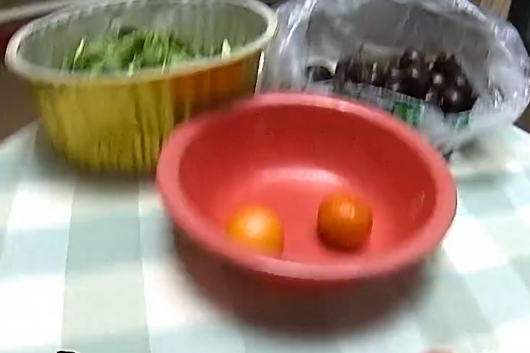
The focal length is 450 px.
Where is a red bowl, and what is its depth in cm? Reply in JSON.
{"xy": [218, 156], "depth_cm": 34.0}
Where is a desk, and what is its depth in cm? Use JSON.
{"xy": [116, 273], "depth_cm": 28.8}
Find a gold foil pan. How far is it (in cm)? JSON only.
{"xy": [116, 120], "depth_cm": 32.2}
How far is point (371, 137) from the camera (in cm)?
35.3
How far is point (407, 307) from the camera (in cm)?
28.5
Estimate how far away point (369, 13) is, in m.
0.42
